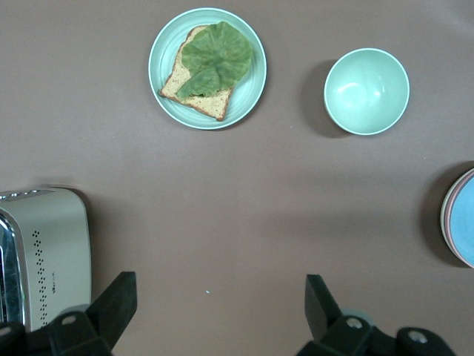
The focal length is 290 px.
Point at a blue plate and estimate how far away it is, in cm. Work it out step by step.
Pixel: (247, 92)
Edge pixels: (180, 121), (234, 15)
Apparent size = √((234 - 180)² + (121 - 15)²) = 119 px
Real size ≈ 19.7 cm
Distance from the camera = focal length · real size / apparent size = 290 · 19.7 / 119 = 48.0 cm
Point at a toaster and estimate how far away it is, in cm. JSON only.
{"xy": [45, 248], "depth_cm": 40.1}
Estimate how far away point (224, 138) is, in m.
0.51
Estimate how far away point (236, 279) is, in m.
0.54
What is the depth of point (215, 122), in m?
0.50
